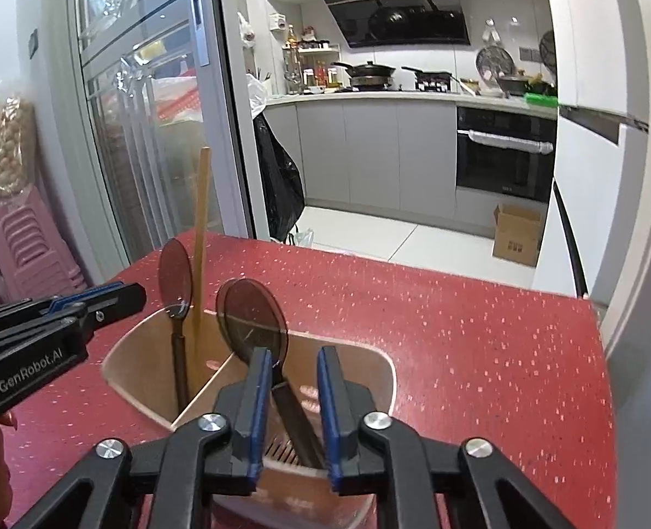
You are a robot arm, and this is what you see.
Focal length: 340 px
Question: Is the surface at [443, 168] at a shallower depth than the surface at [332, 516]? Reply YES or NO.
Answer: NO

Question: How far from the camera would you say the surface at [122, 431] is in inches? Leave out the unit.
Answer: 10.0

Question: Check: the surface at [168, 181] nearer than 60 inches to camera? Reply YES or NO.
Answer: YES

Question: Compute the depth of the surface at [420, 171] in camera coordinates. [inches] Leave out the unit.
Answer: 72.9

